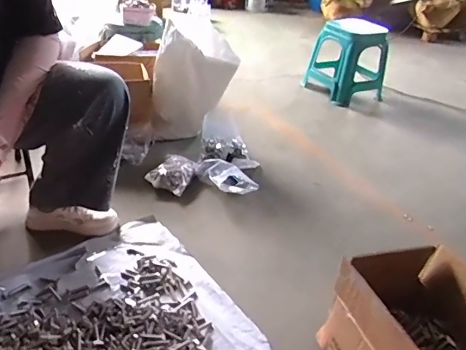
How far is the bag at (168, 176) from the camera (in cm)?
148.6
